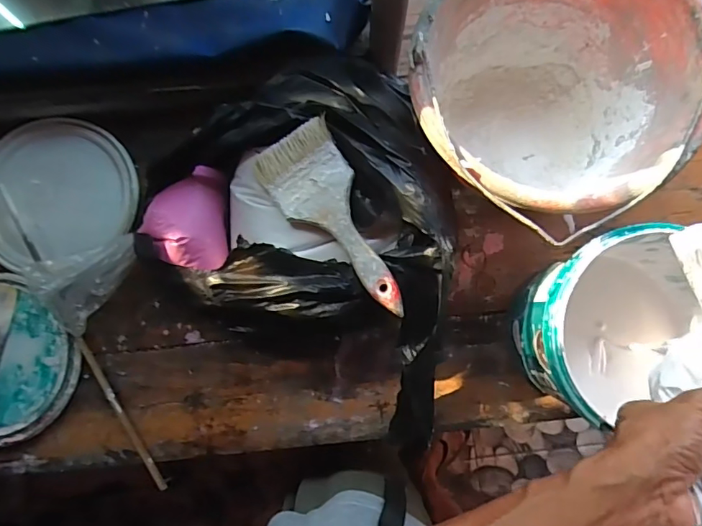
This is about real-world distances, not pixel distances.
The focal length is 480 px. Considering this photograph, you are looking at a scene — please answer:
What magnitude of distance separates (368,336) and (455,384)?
10.6 centimetres

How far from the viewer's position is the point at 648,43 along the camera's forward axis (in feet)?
1.439

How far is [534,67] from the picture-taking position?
0.539 meters

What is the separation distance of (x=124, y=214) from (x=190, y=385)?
207mm

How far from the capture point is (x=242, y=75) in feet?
1.665

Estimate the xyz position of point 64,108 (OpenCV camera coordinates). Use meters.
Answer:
(-0.328, -0.177, 0.552)

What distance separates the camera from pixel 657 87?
438 mm

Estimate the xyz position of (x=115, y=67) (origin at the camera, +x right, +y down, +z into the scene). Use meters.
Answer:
(-0.250, -0.208, 0.511)

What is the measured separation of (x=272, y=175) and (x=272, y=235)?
0.055 m

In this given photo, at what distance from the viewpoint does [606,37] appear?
0.469 meters

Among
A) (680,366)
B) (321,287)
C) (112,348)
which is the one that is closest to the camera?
(680,366)

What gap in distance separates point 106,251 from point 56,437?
21.7 centimetres

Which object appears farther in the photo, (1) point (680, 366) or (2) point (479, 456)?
(2) point (479, 456)

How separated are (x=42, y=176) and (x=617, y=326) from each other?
2.151 ft

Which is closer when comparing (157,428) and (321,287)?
(321,287)

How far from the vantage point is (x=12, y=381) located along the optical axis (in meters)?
0.509

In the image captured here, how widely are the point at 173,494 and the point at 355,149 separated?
3.783 feet

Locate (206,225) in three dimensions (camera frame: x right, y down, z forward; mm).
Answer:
(-145, -37, 481)

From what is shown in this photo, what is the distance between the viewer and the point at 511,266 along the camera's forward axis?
53.0 cm

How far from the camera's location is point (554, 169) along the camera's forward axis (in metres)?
0.538

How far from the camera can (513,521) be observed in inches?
9.93

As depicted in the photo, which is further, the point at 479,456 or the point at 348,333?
the point at 479,456

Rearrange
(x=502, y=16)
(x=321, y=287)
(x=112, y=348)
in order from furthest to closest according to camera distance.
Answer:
(x=112, y=348)
(x=502, y=16)
(x=321, y=287)
